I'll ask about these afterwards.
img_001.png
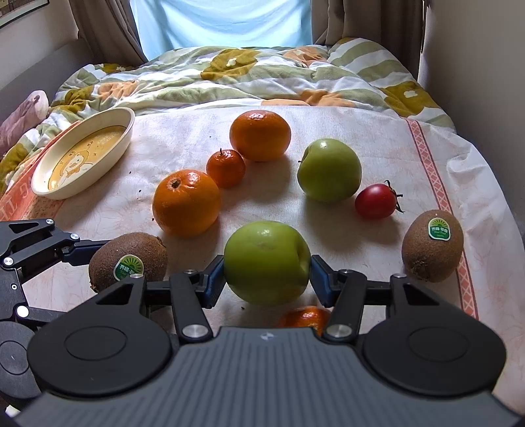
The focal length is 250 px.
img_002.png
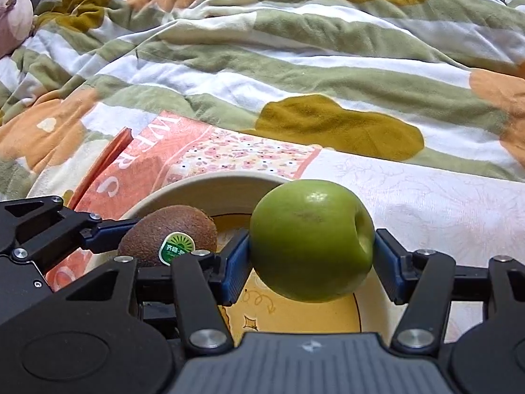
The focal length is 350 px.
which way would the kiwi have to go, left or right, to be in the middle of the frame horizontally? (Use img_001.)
left
